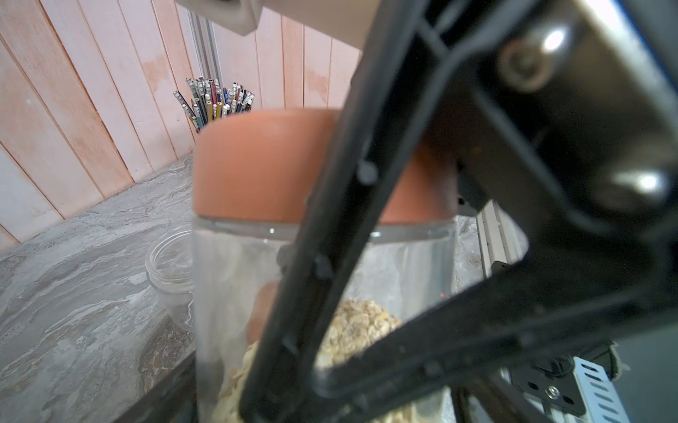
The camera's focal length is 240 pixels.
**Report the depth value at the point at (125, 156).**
Somewhere near 49 centimeters.

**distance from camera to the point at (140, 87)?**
I'd estimate 49 centimeters.

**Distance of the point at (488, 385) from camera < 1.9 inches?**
no

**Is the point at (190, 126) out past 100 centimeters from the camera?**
no

